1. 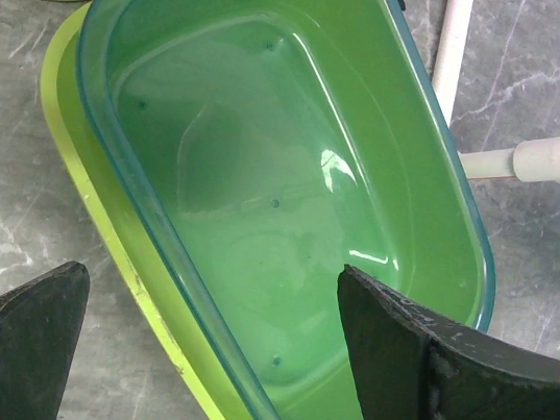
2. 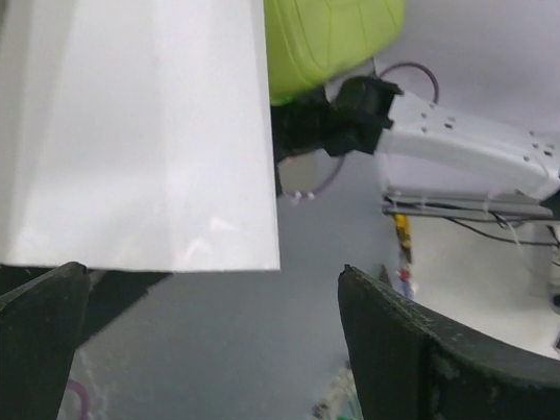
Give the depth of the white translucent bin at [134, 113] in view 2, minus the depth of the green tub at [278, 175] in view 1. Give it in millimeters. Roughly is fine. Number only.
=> -153
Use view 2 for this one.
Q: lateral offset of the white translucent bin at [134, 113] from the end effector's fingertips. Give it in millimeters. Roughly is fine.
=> 46 left
